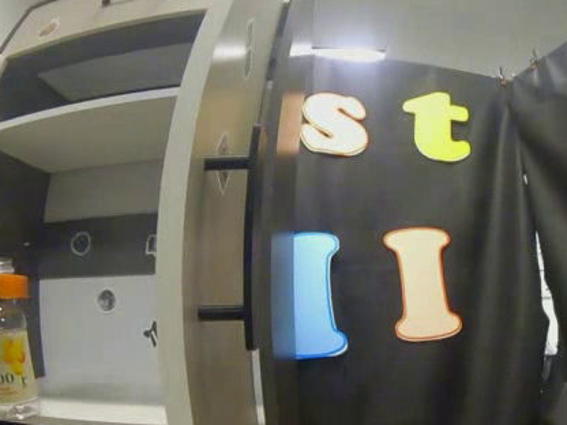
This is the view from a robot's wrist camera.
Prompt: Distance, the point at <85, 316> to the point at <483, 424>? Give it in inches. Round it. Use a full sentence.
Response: The distance separating the point at <85, 316> and the point at <483, 424> is roughly 36 in.

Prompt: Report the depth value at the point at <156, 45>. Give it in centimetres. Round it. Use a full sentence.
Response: The point at <156, 45> sits 72 cm from the camera.

